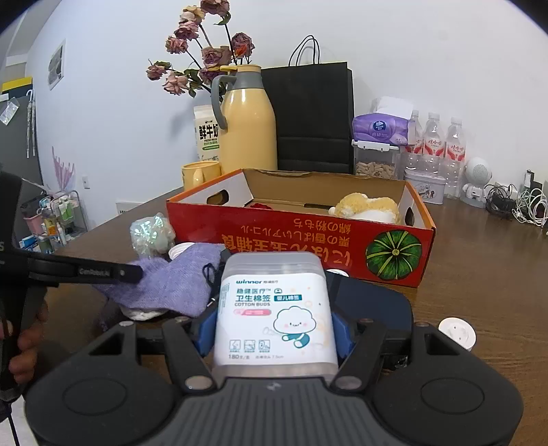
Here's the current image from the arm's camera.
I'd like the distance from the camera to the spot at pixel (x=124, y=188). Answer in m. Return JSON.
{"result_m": 1.161}
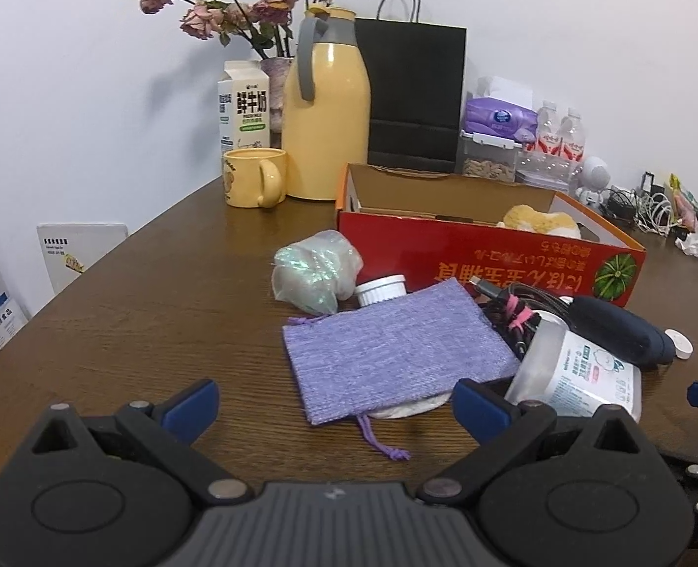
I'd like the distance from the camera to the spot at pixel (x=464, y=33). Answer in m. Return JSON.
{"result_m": 0.520}
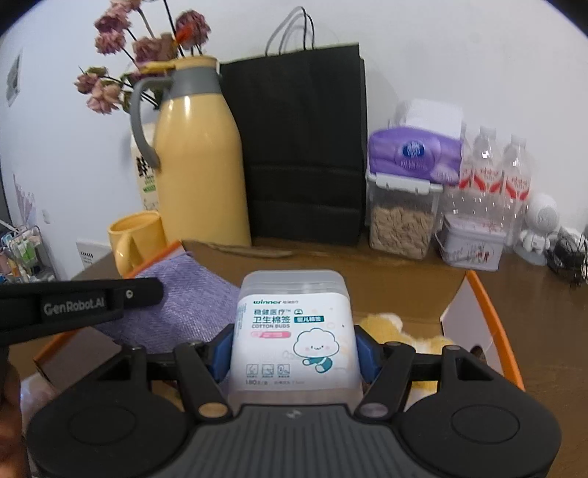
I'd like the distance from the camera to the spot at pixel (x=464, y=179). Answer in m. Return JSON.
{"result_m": 0.386}
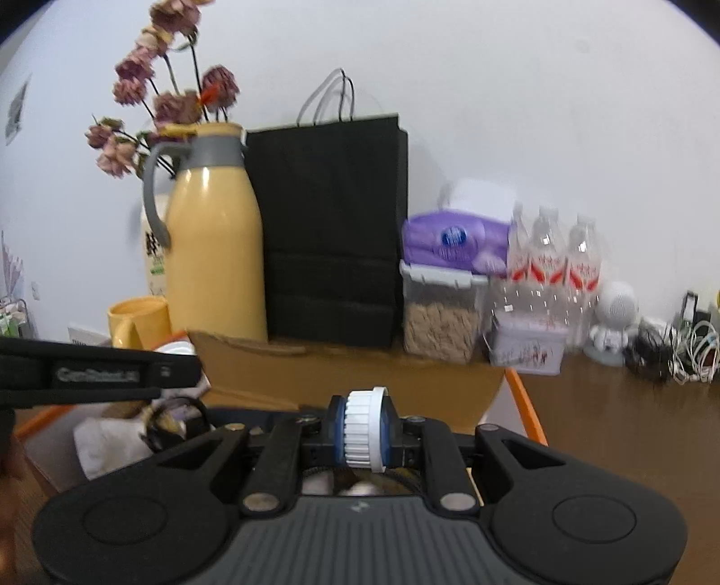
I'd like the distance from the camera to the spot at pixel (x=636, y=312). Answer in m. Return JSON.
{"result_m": 0.402}
